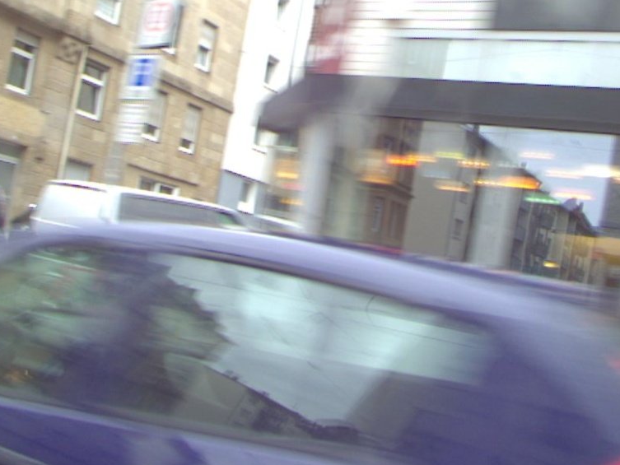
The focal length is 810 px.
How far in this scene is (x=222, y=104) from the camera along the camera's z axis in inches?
1286

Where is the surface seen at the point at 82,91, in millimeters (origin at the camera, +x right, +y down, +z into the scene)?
(-8324, -4949, 29489)

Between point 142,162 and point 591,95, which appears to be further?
point 142,162

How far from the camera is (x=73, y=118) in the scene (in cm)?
2582

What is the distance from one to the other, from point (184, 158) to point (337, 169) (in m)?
24.5

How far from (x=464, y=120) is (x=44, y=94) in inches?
821

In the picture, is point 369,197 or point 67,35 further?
point 67,35

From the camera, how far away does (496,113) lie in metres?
6.17

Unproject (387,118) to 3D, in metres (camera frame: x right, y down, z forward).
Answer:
(0.64, -0.91, 6.80)

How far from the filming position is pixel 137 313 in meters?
3.81

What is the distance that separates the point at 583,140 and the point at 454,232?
343cm

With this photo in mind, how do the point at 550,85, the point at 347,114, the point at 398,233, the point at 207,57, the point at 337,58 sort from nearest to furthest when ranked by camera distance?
the point at 550,85, the point at 347,114, the point at 337,58, the point at 398,233, the point at 207,57

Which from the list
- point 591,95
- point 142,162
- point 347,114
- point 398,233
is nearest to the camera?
point 591,95

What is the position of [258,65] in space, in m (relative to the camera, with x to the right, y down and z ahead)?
(-2.22, -6.77, 34.19)

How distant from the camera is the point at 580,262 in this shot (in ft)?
61.9

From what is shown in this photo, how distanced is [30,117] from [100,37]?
3799 mm

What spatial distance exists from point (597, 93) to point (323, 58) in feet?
10.3

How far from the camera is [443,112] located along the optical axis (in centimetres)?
636

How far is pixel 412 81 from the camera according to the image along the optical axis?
21.4 feet

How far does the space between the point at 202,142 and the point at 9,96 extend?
31.2 feet

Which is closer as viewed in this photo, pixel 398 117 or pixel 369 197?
pixel 398 117

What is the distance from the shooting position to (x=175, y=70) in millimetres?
29946

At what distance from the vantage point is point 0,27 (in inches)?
910
